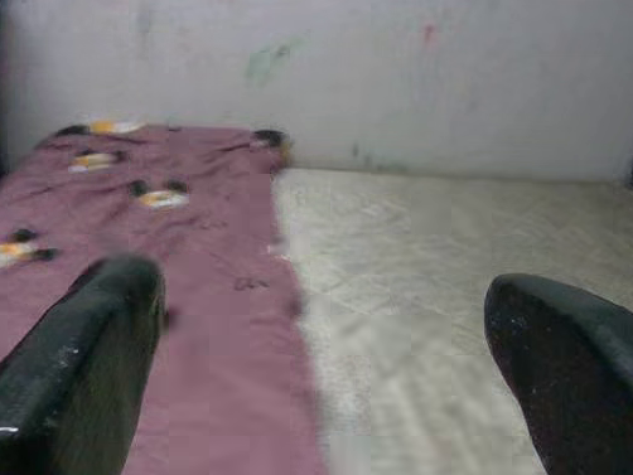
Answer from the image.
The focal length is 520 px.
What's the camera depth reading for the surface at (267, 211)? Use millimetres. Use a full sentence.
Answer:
The camera is separated from the surface at (267, 211) by 1062 millimetres.
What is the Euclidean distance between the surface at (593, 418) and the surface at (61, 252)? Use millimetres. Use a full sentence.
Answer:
The direct distance between the surface at (593, 418) and the surface at (61, 252) works out to 878 millimetres.
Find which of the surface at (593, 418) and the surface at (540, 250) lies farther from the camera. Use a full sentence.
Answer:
Out of the surface at (593, 418) and the surface at (540, 250), the one further from the camera is the surface at (540, 250).
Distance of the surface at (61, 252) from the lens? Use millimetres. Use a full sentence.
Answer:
The surface at (61, 252) appears at a camera distance of 820 millimetres.
